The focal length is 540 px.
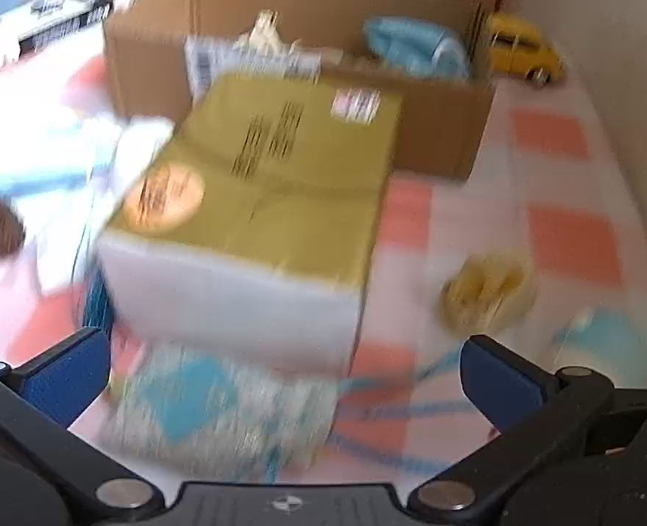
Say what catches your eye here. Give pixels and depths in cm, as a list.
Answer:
- yellow toy car (522, 52): 39.7 cm
- sequined teal pouch (218, 404): 17.7 cm
- round teal toy (606, 338): 17.9 cm

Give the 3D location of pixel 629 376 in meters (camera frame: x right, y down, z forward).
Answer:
(0.110, 0.043, 0.172)

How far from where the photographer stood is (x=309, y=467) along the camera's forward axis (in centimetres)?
18.7

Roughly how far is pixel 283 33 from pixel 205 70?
0.425 feet

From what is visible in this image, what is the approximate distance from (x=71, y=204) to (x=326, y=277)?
0.473 feet

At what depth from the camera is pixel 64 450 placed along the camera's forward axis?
64 millimetres

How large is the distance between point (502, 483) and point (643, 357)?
150mm

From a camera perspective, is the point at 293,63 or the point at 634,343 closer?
the point at 634,343

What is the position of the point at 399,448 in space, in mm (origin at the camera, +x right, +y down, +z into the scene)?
(29, 69, 194)

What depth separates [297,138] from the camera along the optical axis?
22.0 centimetres

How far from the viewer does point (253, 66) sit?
0.894ft

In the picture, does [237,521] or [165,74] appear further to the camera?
[165,74]

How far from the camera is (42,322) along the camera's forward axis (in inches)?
8.57

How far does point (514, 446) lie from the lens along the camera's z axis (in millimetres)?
70

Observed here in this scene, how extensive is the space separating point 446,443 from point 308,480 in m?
0.05

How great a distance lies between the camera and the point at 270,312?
0.18 metres

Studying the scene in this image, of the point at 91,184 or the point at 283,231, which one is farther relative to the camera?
the point at 91,184

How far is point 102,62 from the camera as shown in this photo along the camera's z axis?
39.1cm
